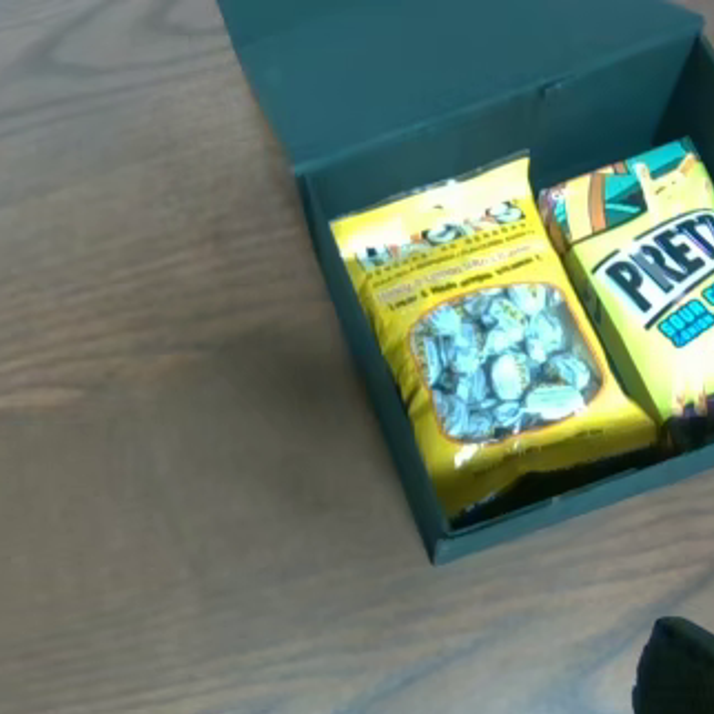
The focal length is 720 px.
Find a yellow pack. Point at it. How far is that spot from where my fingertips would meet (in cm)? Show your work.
Where the fingertips would meet: at (294, 655), depth ≈ 9.5 cm
Yellow pack: at (519, 406), depth ≈ 33.5 cm
Ahead = object depth − fingertip depth = 33.5 − 9.5 = 24.0 cm
Right of the fingertips ≈ 10.2 cm
Down from the fingertips ≈ -3.1 cm
Straight-line distance = √(ahead² + right² + down²) = √(24.0² + 10.2² + (-3.1)²) = 26.3 cm
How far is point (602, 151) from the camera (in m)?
0.392
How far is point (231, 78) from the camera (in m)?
0.461
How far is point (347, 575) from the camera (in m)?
0.353
